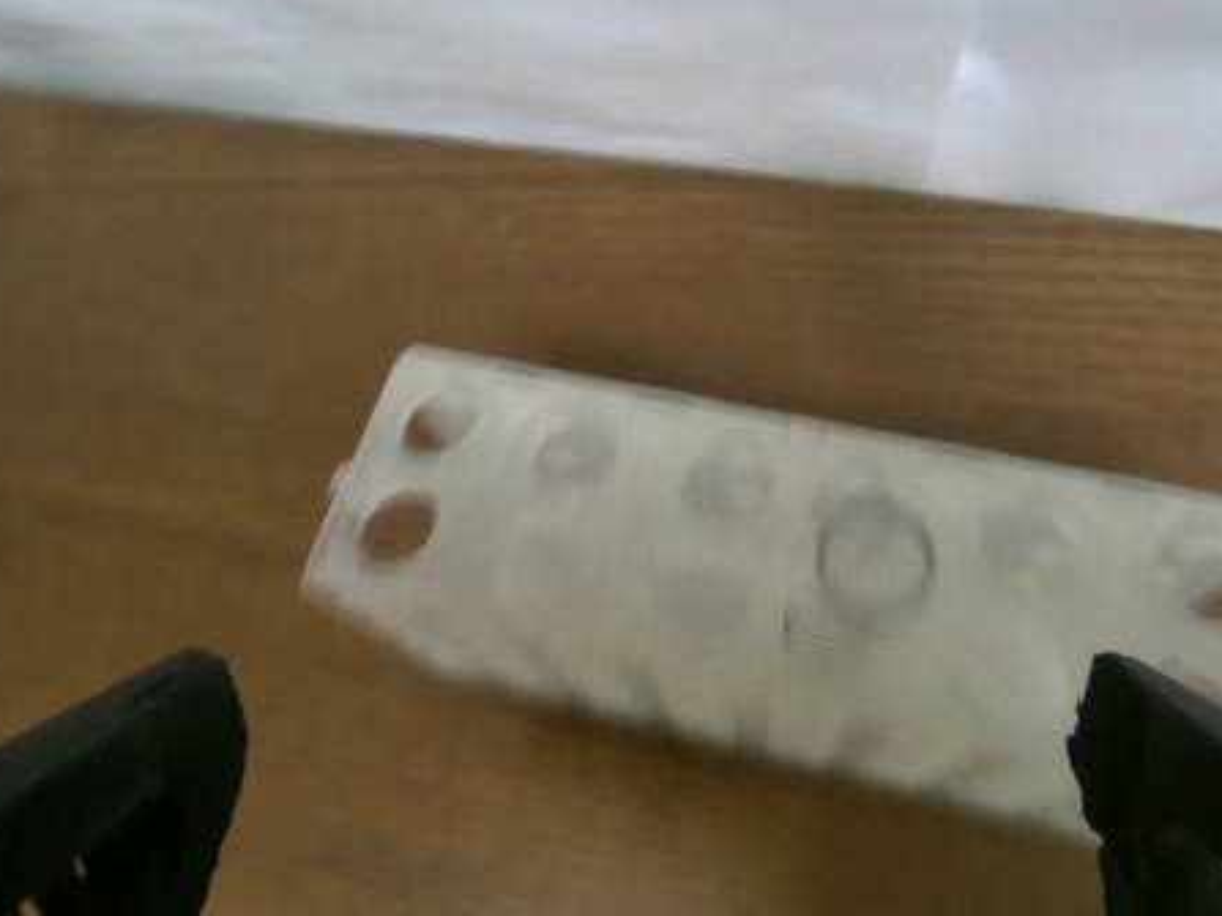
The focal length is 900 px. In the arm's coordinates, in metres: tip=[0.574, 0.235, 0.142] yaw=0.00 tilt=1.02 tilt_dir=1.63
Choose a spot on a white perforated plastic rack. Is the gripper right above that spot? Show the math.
White perforated plastic rack: pixel (807, 589)
Spot straight below the gripper: (714, 844)
Offset right in the picture ≈ 0.022 m
Offset up in the picture ≈ 0.036 m
Picture right, in the arm's axes = (cos(yaw), sin(yaw)) = (cos(0.00), sin(0.00)) = (1.000, 0.000)
Picture up, in the arm's axes = (-sin(yaw), cos(yaw)) = (0.000, 1.000)
Move = offset right × picture right + offset up × picture up = 0.022 × (1.000, 0.000) + 0.036 × (0.000, 1.000) = (0.022, 0.036) m
Goal = tip + move = (0.574, 0.235) + (0.022, 0.036) = (0.596, 0.271) m
Distance to move = √(0.022² + 0.036²) = 0.042 m
Lined up (within 0.02 m)? 0.042 ≥ 0.02, so no
